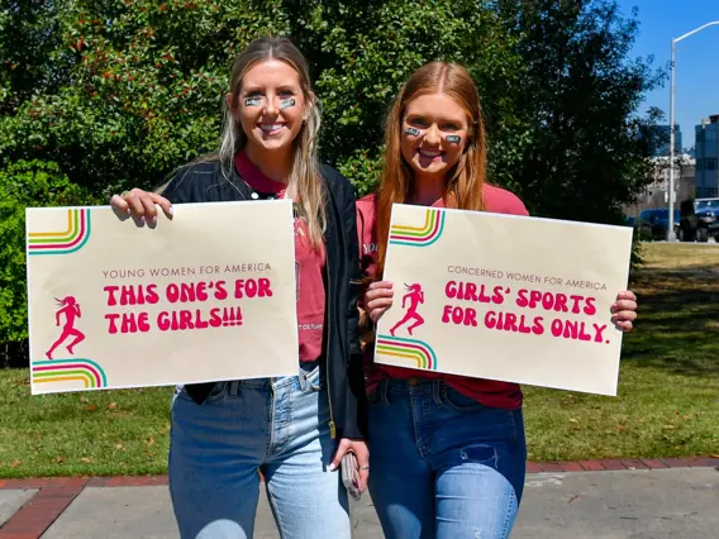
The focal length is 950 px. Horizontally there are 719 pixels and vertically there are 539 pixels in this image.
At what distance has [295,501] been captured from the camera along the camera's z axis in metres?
2.55

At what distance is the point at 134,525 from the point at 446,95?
3030 mm

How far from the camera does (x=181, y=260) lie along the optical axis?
2.59 m

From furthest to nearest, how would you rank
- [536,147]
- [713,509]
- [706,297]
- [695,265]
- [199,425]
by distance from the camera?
[695,265]
[706,297]
[536,147]
[713,509]
[199,425]

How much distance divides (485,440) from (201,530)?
2.60 ft

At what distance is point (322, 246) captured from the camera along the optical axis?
2612mm

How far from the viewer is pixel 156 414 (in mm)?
7224

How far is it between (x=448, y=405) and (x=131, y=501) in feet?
9.93

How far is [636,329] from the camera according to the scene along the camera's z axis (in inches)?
477

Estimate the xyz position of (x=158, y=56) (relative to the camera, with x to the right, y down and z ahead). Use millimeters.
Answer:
(-2159, -2295, 10207)

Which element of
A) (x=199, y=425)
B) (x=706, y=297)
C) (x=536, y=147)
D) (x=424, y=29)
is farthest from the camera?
(x=706, y=297)

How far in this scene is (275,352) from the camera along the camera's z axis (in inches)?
100

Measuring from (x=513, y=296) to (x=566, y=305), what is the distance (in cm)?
15

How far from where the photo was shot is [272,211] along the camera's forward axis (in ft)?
8.40

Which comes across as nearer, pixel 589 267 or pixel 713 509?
pixel 589 267

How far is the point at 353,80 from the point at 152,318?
731cm

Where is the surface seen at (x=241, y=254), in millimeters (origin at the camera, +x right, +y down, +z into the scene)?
(-326, -40, 2616)

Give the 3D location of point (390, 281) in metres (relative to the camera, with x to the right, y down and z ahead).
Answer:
(0.09, 0.03, 2.71)

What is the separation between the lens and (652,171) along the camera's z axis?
52.0 ft

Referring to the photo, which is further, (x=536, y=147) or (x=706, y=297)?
(x=706, y=297)

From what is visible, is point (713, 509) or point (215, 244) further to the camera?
point (713, 509)

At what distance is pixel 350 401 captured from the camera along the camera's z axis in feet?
8.41

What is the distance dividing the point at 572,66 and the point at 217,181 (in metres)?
13.2
